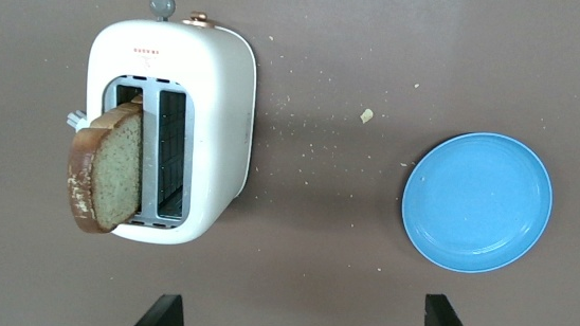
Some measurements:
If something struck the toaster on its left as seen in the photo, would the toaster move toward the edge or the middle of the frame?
the middle
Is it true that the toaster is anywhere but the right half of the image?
yes
